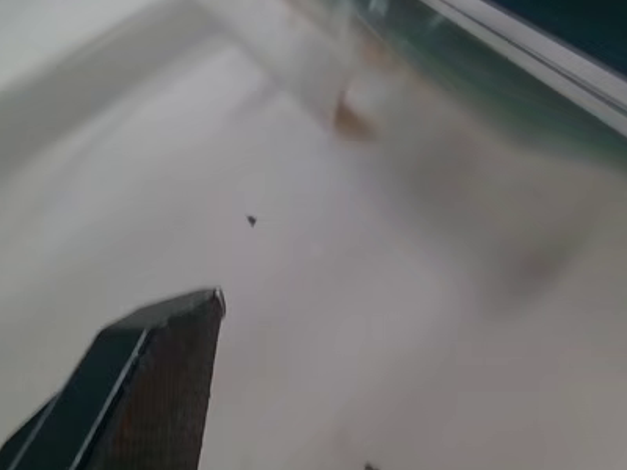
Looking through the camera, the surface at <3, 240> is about 31 centimetres away.
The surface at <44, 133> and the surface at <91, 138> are 3 centimetres apart.
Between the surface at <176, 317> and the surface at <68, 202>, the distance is 26 centimetres.
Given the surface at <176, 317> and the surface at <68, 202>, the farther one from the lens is the surface at <68, 202>.
